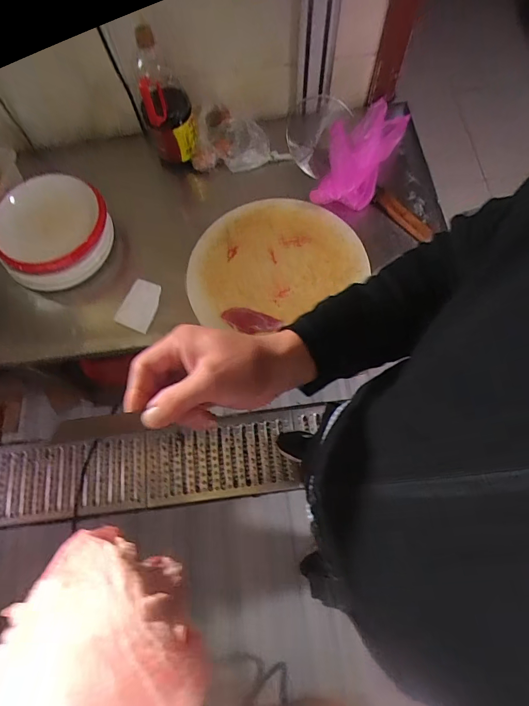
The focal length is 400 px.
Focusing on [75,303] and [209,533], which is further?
[209,533]

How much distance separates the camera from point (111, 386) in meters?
1.286

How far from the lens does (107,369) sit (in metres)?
1.211

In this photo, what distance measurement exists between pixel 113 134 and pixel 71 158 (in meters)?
0.153

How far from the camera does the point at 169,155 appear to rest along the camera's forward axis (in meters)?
0.907

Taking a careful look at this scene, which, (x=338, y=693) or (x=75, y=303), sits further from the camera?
(x=338, y=693)

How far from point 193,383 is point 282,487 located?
3.959ft

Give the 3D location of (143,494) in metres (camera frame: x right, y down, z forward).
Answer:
(-0.440, 0.515, 1.443)

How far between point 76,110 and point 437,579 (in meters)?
1.091

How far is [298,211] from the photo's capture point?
2.897ft

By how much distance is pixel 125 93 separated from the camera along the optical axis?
33.01 inches

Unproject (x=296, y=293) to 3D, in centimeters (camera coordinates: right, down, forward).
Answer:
(6.7, -12.4, 83.4)

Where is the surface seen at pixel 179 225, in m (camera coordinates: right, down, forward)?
(-0.236, -0.351, 1.096)

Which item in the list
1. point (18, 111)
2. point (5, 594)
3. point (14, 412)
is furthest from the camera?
point (14, 412)

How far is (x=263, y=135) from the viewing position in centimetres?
88.7

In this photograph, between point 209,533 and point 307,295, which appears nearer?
point 307,295

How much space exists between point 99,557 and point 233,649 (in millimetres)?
1220

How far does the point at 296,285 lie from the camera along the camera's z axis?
0.847 metres

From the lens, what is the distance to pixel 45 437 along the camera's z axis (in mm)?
1484

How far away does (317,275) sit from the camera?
861mm

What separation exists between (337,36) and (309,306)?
0.563 m

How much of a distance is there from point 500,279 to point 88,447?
5.017ft

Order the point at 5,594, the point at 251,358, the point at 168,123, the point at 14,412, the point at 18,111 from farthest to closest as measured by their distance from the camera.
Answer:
1. the point at 14,412
2. the point at 5,594
3. the point at 18,111
4. the point at 168,123
5. the point at 251,358
